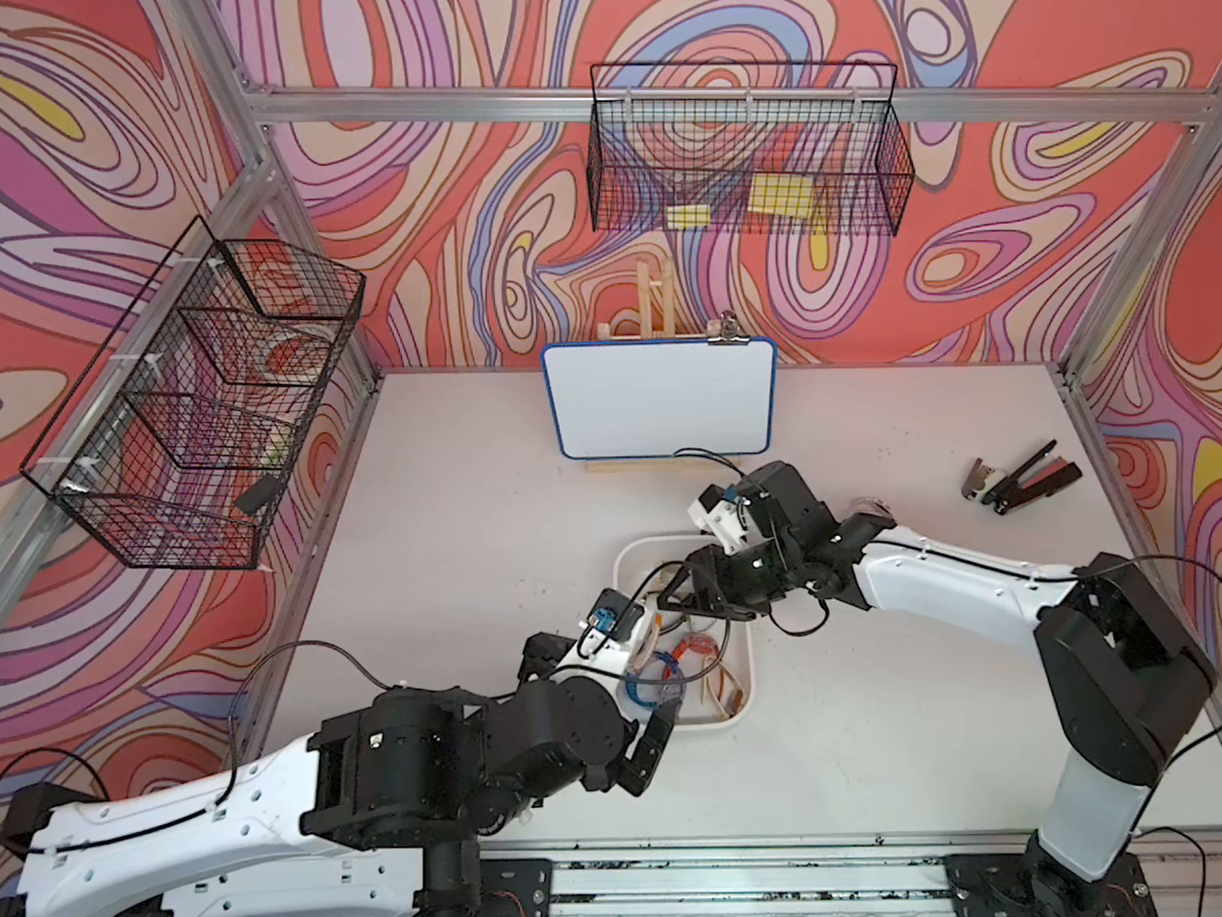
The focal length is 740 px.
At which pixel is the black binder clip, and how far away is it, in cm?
(728, 334), 91.7 cm
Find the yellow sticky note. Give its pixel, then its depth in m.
(791, 194), 0.913 m
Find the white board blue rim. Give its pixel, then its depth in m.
(607, 399), 0.988 m
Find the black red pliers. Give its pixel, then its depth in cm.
(1004, 490), 103.4 cm
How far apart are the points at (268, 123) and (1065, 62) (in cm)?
97.9
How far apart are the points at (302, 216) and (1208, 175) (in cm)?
120.0
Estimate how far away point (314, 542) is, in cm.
107.4
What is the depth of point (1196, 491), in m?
0.98
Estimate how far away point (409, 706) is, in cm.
47.0
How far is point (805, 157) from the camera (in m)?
0.99
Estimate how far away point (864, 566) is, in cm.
63.3
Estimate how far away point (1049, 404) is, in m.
1.19
